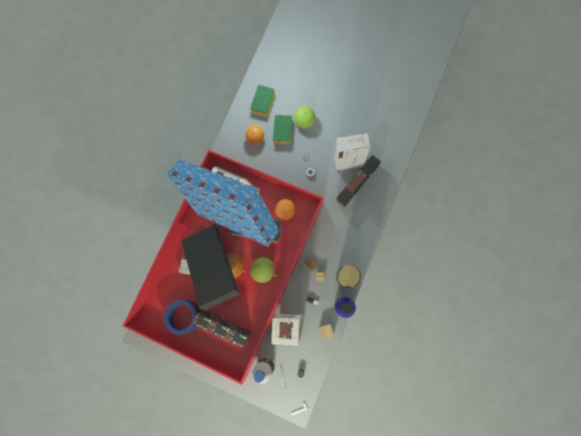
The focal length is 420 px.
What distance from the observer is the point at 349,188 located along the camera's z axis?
130.9 centimetres

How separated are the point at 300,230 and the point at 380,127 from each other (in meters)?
0.43

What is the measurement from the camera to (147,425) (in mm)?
1884

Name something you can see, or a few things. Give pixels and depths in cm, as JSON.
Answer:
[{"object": "box", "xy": [224, 201], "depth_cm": 106.6}, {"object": "bottle", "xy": [263, 370], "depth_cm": 114.8}]

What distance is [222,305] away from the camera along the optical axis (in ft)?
4.32

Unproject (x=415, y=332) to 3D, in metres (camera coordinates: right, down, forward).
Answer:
(0.557, 0.513, 1.872)

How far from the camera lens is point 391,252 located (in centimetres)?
193.8

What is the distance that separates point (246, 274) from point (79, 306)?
1.12 m

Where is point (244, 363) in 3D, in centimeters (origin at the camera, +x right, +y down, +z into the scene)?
(-14.0, 44.6, 128.4)

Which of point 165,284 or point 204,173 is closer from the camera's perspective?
point 204,173

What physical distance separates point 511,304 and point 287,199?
119.9cm

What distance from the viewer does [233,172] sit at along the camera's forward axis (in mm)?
1388

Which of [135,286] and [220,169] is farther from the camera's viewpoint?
[135,286]

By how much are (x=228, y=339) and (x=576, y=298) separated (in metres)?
1.58

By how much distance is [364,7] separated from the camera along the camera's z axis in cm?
145.9

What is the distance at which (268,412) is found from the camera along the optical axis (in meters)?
1.86

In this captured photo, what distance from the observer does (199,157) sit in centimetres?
207.9

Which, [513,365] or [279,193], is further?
[513,365]
